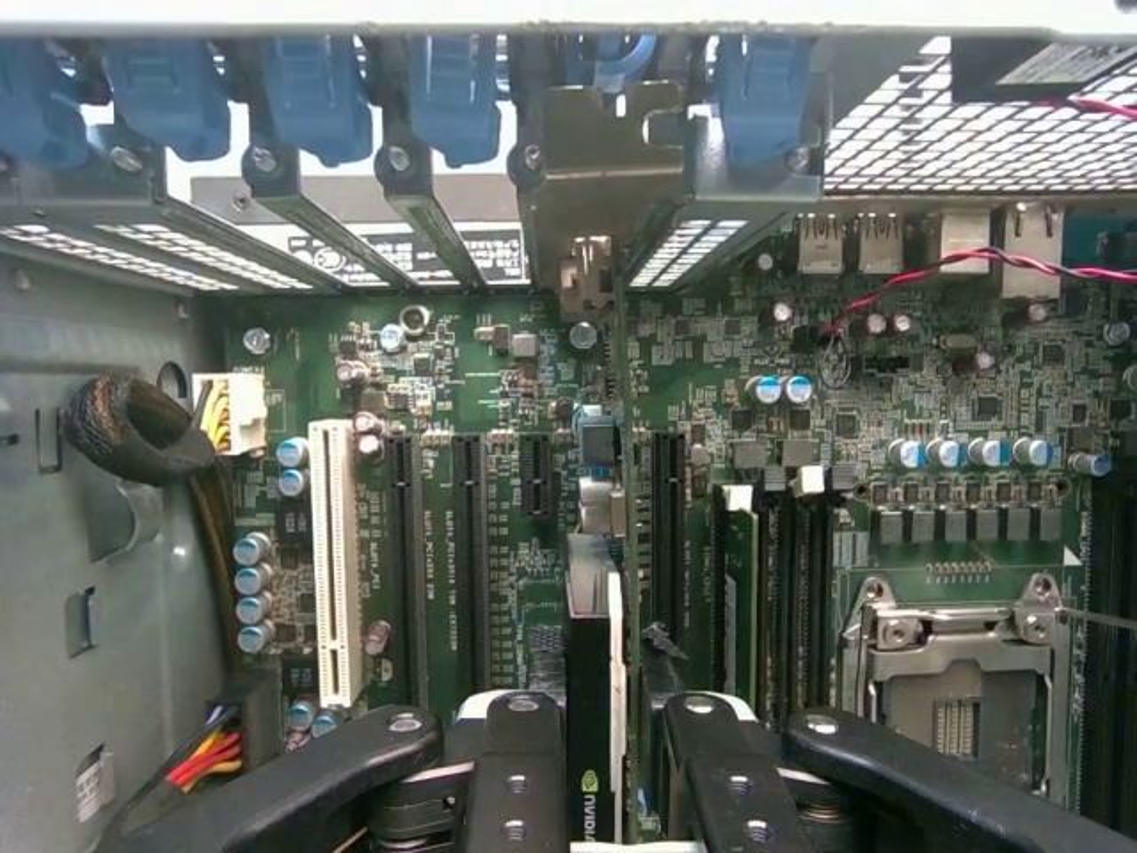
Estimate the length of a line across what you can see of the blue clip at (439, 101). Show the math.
True size ≈ 1.2 cm
Edge pixels: (409, 101), (496, 101)
Size in the image = 496 − 409 = 87 px
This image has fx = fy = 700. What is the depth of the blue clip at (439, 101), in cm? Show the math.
Distance from the camera = focal length × true size / size in the image = 700 × 1.2 / 87 = 9.7 cm
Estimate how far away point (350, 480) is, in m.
0.21
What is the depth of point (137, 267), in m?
0.16
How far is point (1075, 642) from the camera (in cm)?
22.8
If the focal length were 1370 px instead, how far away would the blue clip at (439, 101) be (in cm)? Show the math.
Distance from the camera = focal length × true size / size in the image = 1370 × 1.2 / 87 = 18.9 cm
